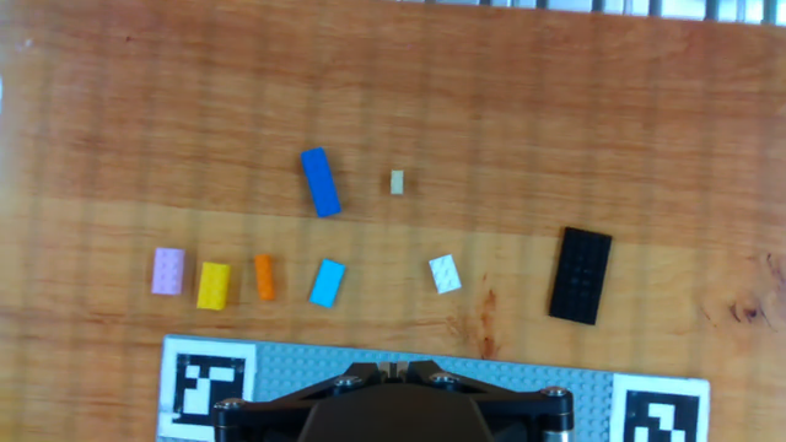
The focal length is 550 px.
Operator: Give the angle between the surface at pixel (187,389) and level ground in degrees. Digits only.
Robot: 2
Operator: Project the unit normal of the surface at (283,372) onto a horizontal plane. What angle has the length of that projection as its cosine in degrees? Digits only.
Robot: 89
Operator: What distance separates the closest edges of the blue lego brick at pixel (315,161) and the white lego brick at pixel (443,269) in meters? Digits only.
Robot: 0.074
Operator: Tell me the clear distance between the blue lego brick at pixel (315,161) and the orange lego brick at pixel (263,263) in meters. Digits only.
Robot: 0.047
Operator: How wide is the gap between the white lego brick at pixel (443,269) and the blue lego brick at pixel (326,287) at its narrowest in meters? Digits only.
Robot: 0.061
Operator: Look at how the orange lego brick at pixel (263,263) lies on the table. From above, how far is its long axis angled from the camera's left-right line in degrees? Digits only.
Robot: 83
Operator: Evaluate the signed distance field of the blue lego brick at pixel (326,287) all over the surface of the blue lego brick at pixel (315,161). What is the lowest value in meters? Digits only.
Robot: 0.030
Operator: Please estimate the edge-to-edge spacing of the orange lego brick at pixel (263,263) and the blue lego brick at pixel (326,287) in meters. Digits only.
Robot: 0.026
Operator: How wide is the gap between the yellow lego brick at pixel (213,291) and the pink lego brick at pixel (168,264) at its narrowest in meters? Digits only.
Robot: 0.015
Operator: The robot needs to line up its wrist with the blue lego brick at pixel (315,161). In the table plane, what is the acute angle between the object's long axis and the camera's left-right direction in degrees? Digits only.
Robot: 74
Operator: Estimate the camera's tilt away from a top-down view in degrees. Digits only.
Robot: 4
